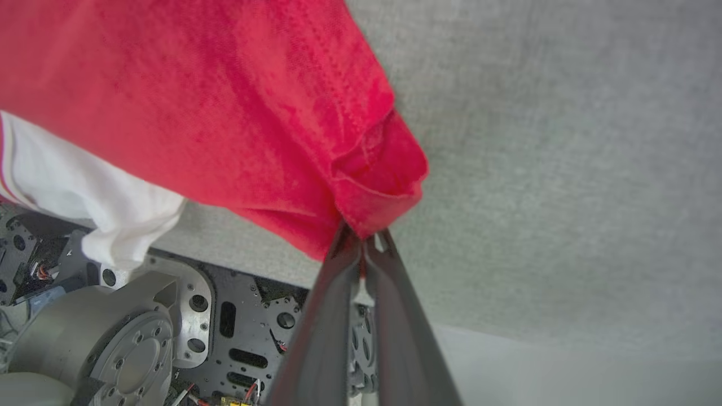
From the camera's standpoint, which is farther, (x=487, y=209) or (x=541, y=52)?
(x=487, y=209)

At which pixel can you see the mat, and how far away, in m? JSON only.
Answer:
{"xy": [564, 141], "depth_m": 0.100}

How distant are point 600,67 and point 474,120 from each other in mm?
44

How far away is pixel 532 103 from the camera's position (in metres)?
0.095

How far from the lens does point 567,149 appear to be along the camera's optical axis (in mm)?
100

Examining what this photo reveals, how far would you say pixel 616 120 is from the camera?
9.5 centimetres

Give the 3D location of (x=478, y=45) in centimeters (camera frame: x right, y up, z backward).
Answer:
(4.0, 5.2, -9.2)

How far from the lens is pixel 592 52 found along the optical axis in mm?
88

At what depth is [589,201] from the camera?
104 mm

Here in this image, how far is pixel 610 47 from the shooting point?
0.086 m

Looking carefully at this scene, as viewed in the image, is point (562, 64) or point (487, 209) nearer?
point (562, 64)

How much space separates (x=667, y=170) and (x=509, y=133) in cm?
6.1

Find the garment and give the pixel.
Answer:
[226, 95]

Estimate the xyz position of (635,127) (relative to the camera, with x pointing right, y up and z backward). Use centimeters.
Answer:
(10.0, 2.6, -9.5)

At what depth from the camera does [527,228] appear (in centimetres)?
11.0

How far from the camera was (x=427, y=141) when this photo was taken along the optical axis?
0.343 ft

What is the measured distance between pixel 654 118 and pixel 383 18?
0.336 feet
